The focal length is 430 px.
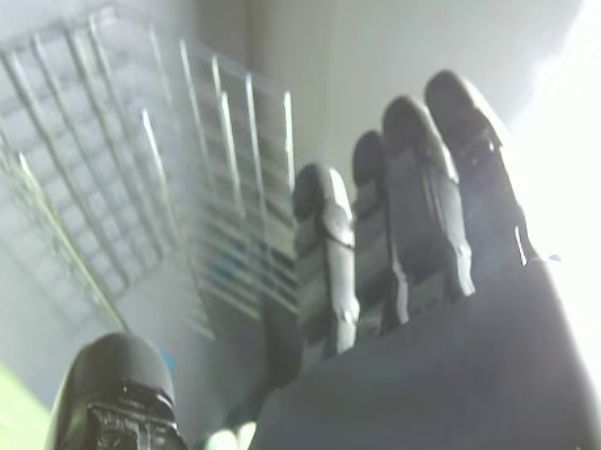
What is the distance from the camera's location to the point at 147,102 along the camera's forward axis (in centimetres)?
39.1

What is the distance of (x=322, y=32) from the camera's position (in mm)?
412

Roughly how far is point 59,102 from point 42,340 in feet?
0.716

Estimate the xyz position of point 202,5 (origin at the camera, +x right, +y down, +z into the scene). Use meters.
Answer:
(-0.078, -0.180, 0.390)

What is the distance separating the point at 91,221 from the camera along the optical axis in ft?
1.343

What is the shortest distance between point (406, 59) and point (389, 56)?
0.016 meters

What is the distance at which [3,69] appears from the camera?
30.2cm

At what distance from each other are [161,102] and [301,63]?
0.136 meters

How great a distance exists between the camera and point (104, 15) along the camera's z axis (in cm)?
33.3

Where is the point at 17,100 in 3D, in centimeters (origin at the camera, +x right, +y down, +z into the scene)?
(-18.0, -7.9, 31.7)

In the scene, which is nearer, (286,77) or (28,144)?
(28,144)

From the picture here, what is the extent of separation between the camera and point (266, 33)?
1.442 ft

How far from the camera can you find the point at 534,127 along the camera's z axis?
37.5 cm

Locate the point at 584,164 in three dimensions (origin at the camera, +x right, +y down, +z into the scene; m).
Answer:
(0.267, -0.059, 0.377)

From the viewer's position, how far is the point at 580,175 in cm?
38.5

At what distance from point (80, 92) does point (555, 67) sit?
36.6 centimetres

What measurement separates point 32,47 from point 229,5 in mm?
170

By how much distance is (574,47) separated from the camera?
322 millimetres

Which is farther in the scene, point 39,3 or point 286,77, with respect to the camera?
point 286,77

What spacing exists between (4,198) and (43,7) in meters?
0.130
